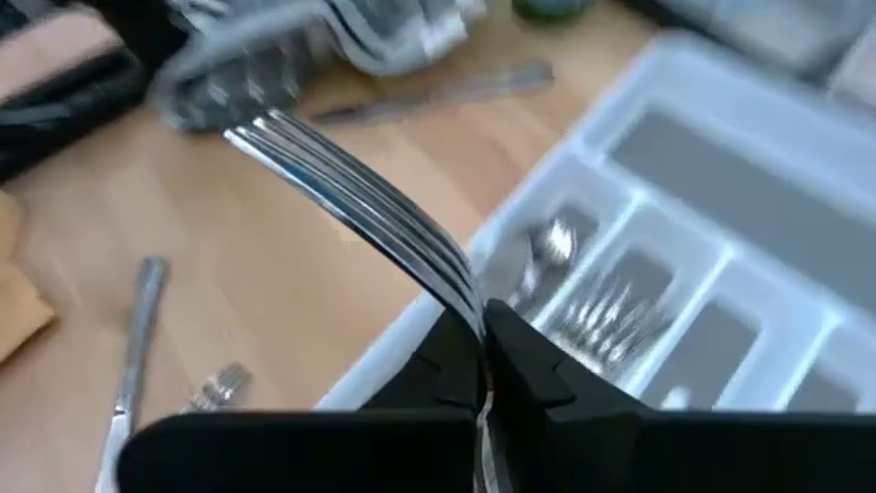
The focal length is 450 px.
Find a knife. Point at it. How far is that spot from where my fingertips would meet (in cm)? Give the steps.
Where the fingertips would meet: pixel (480, 323), depth ≈ 10.9 cm
Knife: pixel (530, 77), depth ≈ 39.8 cm
Ahead = object depth − fingertip depth = 39.8 − 10.9 = 28.9 cm
Right of the fingertips ≈ 7.3 cm
Down from the fingertips ≈ -17.0 cm
Straight-line distance = √(ahead² + right² + down²) = √(28.9² + 7.3² + (-17.0)²) = 34.3 cm
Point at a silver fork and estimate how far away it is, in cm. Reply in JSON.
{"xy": [226, 382], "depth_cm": 30.4}
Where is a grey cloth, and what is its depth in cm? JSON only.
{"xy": [263, 41], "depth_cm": 35.3}
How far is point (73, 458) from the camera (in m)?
0.294
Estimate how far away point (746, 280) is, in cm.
26.6
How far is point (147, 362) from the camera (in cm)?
31.8
